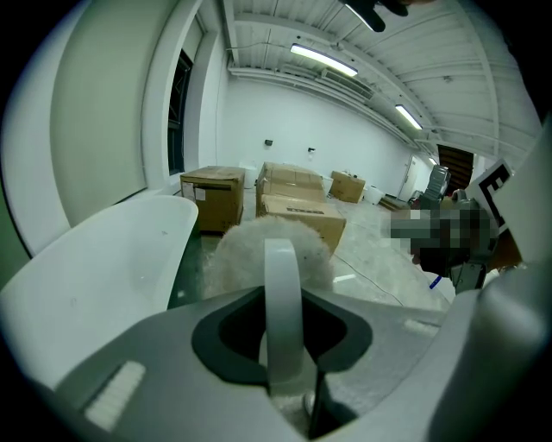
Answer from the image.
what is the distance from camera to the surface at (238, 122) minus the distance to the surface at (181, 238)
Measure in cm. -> 198 cm.
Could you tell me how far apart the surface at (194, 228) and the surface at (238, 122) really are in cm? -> 289 cm.
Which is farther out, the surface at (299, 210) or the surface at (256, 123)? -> The surface at (256, 123).
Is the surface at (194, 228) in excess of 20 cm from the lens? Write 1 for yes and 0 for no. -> 1
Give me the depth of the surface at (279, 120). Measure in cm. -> 241 cm.
